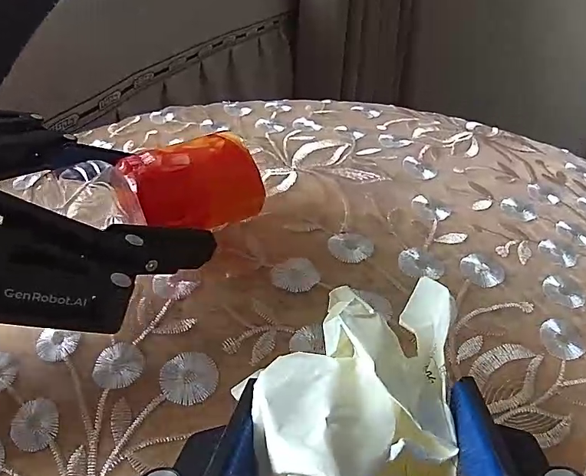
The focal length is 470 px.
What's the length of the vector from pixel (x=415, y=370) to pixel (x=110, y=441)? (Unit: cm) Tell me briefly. Around 11.6 cm.
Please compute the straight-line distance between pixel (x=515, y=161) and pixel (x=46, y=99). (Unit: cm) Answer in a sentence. I'd say 43.7 cm.
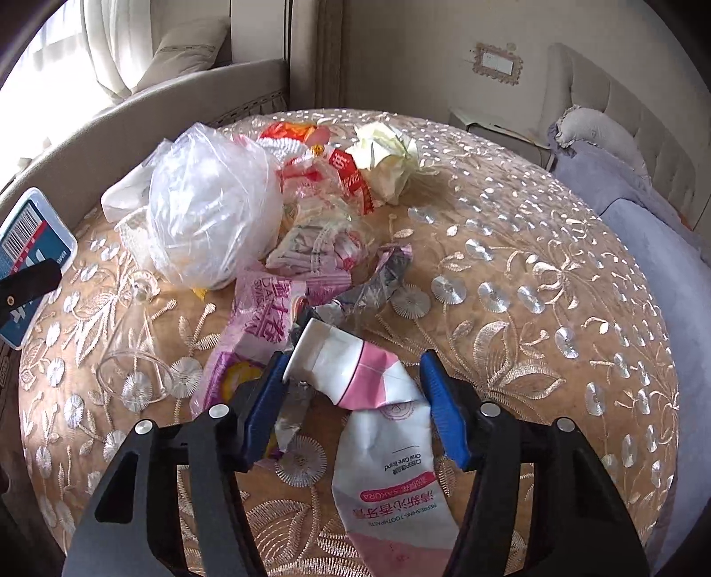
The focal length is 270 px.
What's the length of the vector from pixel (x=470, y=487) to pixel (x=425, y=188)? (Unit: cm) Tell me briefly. Around 25.1 cm.
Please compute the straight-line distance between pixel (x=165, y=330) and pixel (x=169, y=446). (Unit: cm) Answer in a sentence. I'd say 10.1 cm.
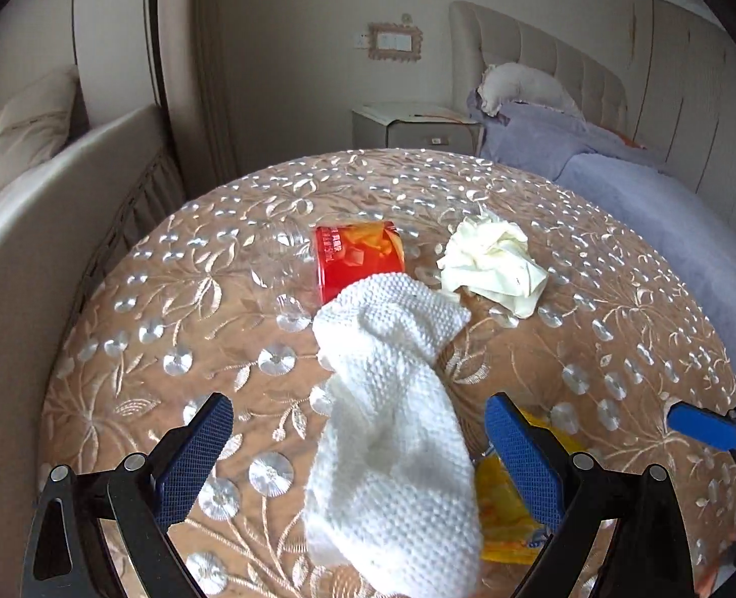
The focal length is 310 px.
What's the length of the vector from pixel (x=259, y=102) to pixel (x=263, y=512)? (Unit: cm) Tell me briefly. Around 138.2 cm.
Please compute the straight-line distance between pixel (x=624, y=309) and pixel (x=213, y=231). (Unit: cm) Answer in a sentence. I'd say 42.7 cm.
